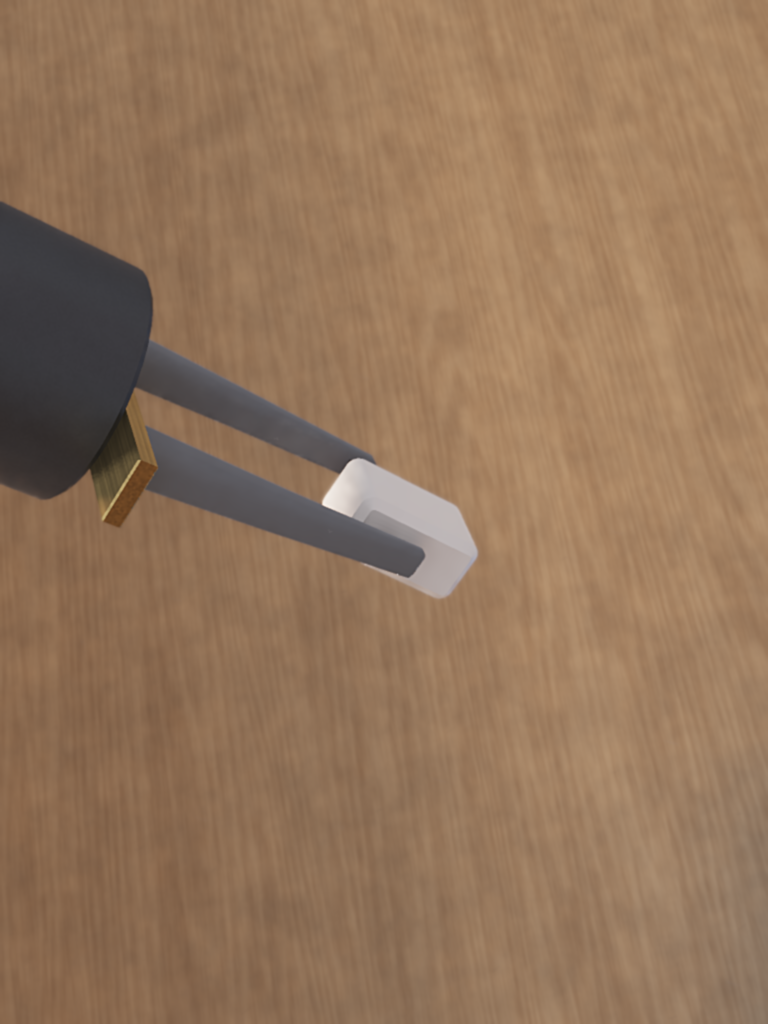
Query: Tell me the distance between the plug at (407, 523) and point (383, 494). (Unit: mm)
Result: 12 millimeters
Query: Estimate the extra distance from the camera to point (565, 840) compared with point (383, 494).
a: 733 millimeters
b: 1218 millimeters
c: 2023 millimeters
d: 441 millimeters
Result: b
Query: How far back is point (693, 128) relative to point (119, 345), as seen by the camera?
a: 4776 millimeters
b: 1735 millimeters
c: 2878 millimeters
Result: b
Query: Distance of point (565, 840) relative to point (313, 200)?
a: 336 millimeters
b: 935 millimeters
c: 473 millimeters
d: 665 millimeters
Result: b
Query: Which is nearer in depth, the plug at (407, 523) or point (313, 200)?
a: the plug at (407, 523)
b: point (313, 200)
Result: a
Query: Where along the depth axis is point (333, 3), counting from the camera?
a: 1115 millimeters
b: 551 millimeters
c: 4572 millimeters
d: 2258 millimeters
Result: d
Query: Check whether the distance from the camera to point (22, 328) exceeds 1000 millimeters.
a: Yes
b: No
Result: b
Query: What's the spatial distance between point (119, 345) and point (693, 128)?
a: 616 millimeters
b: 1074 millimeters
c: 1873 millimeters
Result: c
